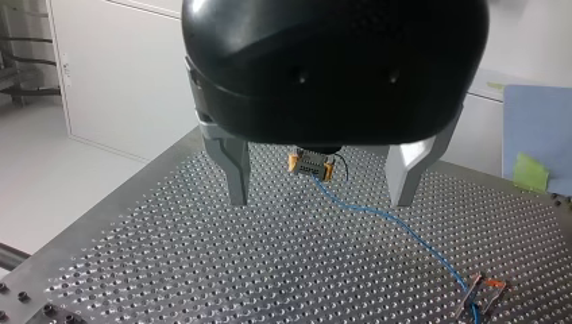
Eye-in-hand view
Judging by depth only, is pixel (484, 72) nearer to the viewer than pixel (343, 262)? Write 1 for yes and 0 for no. 0
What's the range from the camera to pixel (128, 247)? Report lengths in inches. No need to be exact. 23
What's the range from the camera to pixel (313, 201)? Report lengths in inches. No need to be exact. 29
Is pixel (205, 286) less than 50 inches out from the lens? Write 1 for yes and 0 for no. 1
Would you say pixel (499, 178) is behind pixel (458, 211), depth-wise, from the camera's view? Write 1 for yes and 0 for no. 1
